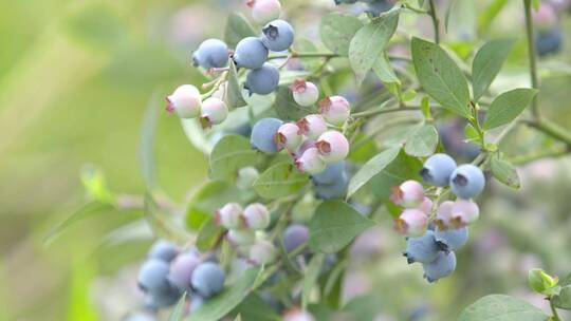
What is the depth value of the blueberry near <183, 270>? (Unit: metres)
0.587
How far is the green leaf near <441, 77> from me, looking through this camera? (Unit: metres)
0.509
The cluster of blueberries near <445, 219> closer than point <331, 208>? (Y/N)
Y.
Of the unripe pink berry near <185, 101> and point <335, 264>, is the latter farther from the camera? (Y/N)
Y.
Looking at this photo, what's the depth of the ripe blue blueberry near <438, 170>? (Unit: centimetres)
48.2
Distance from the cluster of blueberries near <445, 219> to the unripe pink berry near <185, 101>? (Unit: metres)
0.102
